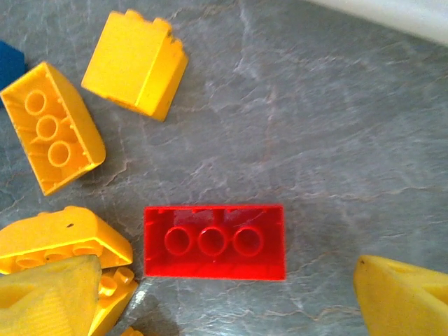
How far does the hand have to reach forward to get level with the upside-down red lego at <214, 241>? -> 2.9 centimeters.
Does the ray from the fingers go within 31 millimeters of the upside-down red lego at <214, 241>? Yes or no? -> Yes.
